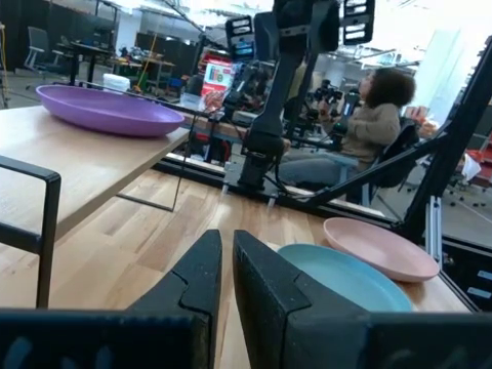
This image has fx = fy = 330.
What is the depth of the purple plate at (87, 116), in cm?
40.1
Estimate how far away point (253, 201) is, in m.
0.770
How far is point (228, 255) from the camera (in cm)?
10.4
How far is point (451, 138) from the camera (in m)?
0.678
